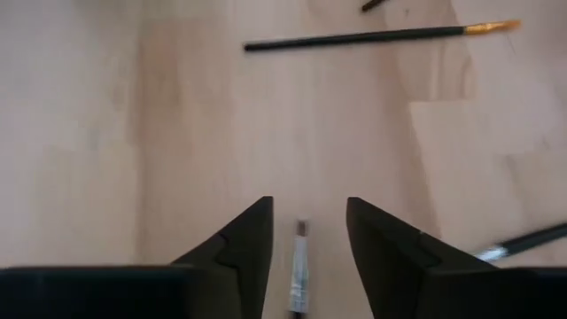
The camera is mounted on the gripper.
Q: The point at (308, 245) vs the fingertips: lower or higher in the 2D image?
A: The point at (308, 245) is lower in the 2D image.
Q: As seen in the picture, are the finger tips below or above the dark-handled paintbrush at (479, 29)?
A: The finger tips appear below the dark-handled paintbrush at (479, 29) in the picture.
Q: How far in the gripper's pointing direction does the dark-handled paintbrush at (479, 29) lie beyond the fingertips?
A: Something like 3.7 inches.
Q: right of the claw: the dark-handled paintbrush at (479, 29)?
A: Yes
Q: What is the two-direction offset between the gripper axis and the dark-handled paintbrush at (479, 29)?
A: Move 4.3 inches right and 2.8 inches up.
